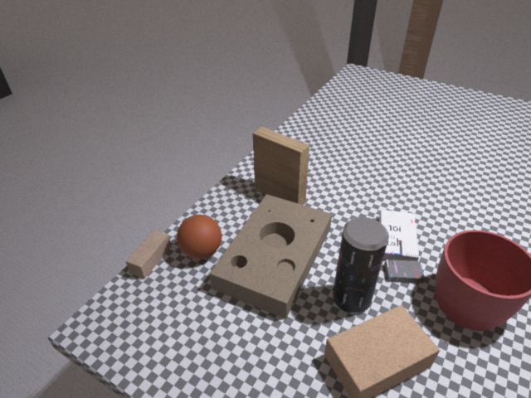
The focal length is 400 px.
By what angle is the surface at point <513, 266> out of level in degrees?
87
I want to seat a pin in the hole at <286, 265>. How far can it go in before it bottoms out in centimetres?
0.7
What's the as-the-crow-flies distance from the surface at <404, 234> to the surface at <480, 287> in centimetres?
12.6
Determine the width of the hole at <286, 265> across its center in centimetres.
2.6
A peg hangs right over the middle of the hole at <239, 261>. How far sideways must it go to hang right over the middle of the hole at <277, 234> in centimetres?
7.5
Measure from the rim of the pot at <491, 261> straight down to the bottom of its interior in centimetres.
8.3
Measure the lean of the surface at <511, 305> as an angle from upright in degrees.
1
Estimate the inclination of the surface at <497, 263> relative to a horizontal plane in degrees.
84
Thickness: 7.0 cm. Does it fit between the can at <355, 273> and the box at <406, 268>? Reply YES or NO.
NO
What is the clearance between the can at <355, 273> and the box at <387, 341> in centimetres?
2.8
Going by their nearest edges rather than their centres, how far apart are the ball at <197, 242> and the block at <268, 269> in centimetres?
1.7
